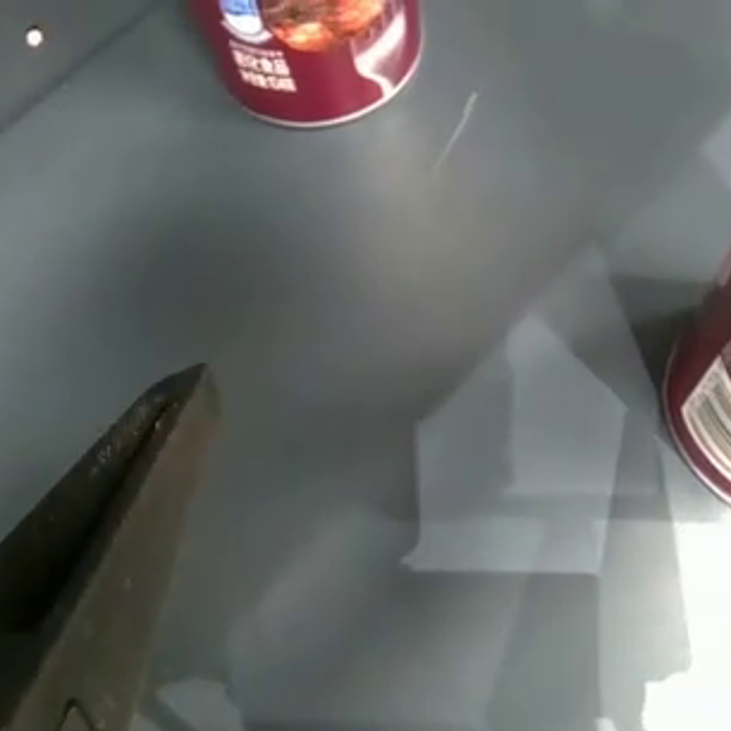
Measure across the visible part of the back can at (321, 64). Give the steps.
True size ~ 5.8 cm
Edge pixels: (216, 64), (416, 64)
Size in pixels = 416 - 216 = 200 px
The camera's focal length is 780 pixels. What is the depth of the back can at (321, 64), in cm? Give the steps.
Depth = focal length * true size / size in pixels = 780 * 5.8 / 200 = 22.6 cm
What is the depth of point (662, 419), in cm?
19.7
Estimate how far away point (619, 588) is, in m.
0.18
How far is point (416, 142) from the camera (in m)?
0.23
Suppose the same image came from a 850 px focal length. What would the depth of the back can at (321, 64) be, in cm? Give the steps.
Depth = focal length * true size / size in pixels = 850 * 5.8 / 200 = 24.6 cm
